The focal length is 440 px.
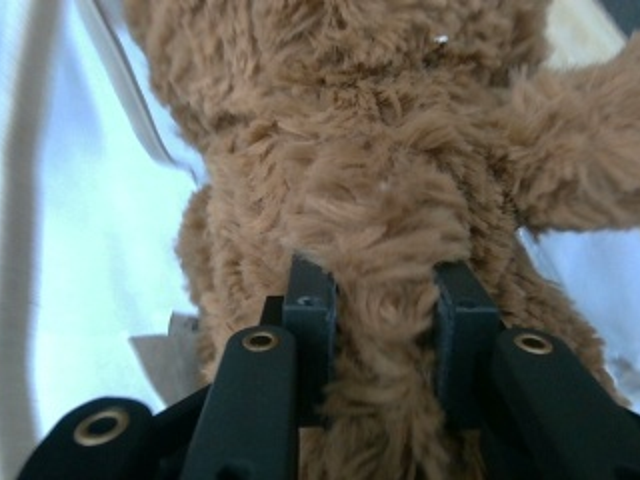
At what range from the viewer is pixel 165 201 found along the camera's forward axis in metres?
0.314

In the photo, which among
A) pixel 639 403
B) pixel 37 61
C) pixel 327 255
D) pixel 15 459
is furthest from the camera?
pixel 37 61

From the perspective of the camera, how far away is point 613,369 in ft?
0.816

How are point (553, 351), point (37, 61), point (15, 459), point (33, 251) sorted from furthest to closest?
point (37, 61)
point (33, 251)
point (15, 459)
point (553, 351)

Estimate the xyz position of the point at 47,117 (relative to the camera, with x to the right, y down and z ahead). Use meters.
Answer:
(-0.215, -0.097, 0.344)

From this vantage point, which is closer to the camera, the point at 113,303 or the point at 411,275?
the point at 411,275

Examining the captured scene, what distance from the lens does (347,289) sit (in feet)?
0.277

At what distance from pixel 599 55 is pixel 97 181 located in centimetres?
39.1

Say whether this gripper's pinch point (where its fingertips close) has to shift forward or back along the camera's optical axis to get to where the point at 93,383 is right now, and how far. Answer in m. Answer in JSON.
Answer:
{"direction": "forward", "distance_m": 0.172}

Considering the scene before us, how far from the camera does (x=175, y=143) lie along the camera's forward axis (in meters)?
0.326

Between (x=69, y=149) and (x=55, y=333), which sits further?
(x=69, y=149)

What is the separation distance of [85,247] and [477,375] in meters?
0.308

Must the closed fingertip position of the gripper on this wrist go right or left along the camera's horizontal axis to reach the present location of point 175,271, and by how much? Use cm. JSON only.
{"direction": "left", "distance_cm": 11.0}

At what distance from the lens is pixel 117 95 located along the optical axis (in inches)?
13.50

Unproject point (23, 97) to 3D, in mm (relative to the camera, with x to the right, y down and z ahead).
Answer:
(-239, -115, 352)

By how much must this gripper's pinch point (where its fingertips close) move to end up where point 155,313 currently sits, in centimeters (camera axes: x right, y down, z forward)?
(-12.1, 4.2, 18.0)

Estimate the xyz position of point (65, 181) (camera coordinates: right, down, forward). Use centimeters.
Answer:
(-19.1, -4.4, 32.7)

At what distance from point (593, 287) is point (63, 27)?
449 mm

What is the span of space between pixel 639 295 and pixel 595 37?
0.205 metres

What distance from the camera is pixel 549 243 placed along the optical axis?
10.83 inches

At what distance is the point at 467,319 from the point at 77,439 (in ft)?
0.192

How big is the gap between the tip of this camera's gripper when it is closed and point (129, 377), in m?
0.232

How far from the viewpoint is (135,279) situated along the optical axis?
0.987 feet

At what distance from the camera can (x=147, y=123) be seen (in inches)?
13.13

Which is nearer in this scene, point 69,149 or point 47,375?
point 47,375

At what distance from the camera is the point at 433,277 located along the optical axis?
0.084 meters
